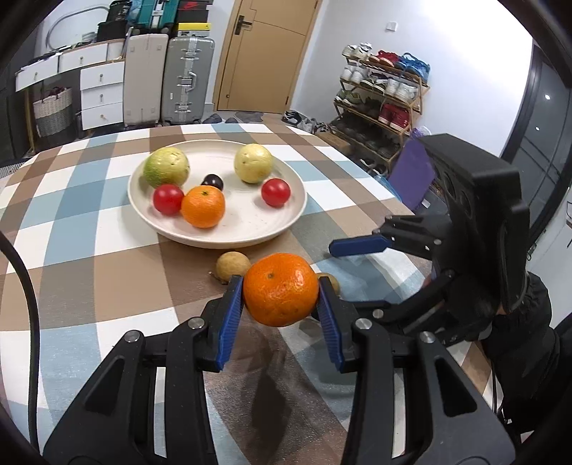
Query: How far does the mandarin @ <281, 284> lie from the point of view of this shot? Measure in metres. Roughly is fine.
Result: 0.10 m.
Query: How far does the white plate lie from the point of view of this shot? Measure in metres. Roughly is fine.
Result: 0.22 m.
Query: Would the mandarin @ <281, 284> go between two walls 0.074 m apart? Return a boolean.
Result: True
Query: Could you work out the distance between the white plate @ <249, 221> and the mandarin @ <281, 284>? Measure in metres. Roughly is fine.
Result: 0.13 m.
